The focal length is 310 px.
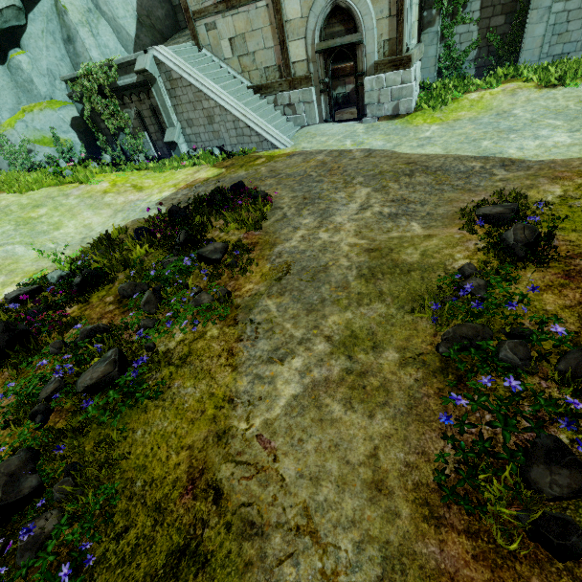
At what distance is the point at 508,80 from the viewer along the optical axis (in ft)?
37.7

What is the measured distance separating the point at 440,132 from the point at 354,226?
6067mm

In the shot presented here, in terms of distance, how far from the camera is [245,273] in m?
5.45

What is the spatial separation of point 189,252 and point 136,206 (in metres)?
4.92

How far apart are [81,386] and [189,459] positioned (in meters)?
1.85

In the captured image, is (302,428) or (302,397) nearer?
(302,428)

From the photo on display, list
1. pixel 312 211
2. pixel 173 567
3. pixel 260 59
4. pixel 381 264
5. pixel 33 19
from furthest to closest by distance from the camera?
1. pixel 33 19
2. pixel 260 59
3. pixel 312 211
4. pixel 381 264
5. pixel 173 567

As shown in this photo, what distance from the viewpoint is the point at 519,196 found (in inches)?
217

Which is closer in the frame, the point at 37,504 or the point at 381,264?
the point at 37,504

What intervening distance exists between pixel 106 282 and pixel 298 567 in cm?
588

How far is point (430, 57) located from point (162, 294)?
1519 cm

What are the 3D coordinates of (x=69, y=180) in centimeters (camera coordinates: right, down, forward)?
(-782, -389, 1102)

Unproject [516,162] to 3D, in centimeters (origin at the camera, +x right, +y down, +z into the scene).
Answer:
(521, -297, 704)

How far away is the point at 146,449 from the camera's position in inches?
127

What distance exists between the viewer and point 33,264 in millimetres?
7793

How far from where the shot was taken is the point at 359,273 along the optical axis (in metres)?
4.82

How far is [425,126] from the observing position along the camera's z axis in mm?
10286

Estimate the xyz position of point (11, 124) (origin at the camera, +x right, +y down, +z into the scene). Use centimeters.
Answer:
(-1371, -812, 1537)

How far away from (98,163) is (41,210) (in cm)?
447

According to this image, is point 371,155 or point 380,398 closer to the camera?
point 380,398

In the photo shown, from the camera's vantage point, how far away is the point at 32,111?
15.6 meters

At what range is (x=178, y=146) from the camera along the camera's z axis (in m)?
13.1

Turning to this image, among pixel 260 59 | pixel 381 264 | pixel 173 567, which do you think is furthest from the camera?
pixel 260 59
